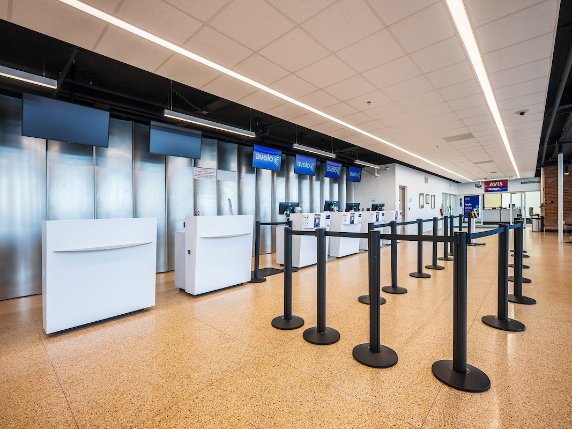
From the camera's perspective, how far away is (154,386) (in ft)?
6.46

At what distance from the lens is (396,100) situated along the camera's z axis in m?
4.65

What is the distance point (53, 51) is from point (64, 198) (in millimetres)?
2314

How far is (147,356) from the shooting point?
240cm

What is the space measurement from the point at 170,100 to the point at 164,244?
304 cm

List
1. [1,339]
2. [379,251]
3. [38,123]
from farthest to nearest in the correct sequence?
[38,123] → [1,339] → [379,251]

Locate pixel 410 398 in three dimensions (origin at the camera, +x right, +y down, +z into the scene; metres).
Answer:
(0.85, 1.25, 1.74)

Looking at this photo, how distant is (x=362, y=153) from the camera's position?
10559mm

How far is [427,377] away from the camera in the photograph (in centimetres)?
196

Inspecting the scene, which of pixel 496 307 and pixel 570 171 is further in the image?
pixel 570 171

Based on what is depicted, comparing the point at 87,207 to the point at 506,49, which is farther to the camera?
the point at 87,207

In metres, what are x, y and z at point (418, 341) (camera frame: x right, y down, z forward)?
(1.30, 1.24, 2.50)

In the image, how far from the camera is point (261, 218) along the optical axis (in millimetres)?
8081

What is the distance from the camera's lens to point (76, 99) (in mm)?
4950

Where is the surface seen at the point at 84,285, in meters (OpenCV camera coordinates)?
(-2.25, 0.79, 3.03)

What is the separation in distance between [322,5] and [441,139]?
20.4ft

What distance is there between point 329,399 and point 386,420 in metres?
0.36

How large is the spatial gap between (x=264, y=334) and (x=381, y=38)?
3548 millimetres

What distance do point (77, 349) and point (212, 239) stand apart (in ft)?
6.42

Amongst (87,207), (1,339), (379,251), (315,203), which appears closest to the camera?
(379,251)

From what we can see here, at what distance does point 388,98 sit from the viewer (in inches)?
181

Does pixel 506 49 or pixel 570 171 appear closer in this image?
pixel 506 49

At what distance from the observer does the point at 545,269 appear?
205 inches
